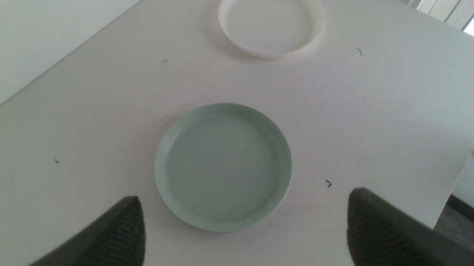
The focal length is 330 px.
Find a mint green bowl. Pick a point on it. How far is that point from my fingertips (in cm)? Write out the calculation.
Where the fingertips would meet: pixel (251, 214), depth ≈ 11.9 cm
Mint green bowl: pixel (223, 161), depth ≈ 48.7 cm
Ahead = object depth - fingertip depth = 48.7 - 11.9 = 36.8 cm
Right of the fingertips ≈ -2.9 cm
Down from the fingertips ≈ 1.1 cm
Straight-line distance = sqrt(ahead^2 + right^2 + down^2) = sqrt(36.8^2 + (-2.9)^2 + 1.1^2) = 36.9 cm
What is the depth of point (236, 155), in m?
0.492
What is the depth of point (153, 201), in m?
0.460
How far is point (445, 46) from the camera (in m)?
0.598
